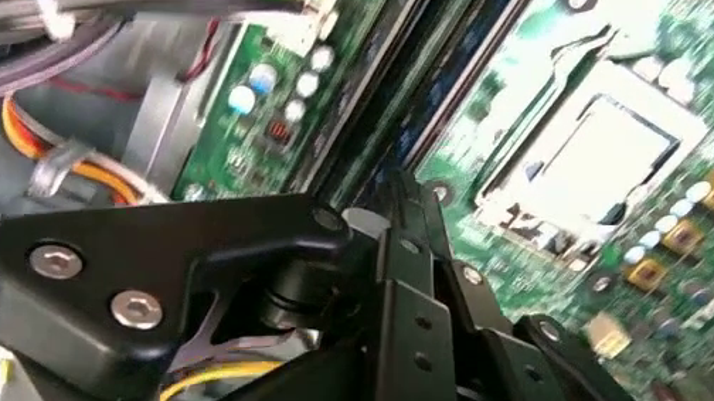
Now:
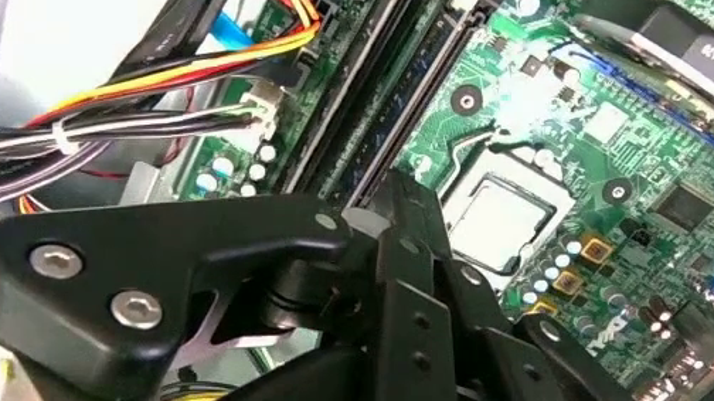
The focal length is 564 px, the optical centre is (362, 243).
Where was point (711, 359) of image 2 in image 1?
out of view
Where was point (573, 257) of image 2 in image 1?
[694, 203]
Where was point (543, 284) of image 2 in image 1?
[654, 236]
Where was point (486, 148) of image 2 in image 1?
[600, 58]
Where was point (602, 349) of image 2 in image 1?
[710, 320]
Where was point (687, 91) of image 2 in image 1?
out of view
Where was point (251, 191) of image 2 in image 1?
[298, 112]
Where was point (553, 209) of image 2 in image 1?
[676, 141]
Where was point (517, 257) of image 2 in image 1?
[623, 204]
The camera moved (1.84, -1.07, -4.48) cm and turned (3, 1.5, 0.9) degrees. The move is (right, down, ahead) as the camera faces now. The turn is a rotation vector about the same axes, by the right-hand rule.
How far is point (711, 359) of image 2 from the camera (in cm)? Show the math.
Match in image 1: out of view, so can't triangulate
Depth ~ 23.4 cm
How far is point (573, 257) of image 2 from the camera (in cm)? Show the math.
Match in image 1: (694, 203)
Lens distortion: small
Without the rotation = (694, 203) rotated by (-3, -1.5, -0.9) degrees = (673, 228)
Shift in x = 673 - 573 = 100 px
Pixels from centre = 673 - 362 = 311 px
Depth = (focal length * move right - pixels from centre * move ahead) / shift = (564 * 1.84 - 311 * (-4.48)) / 100 = (1037.76 - (-1393.28)) / 100 = 2431.04 / 100 = 24.3 cm
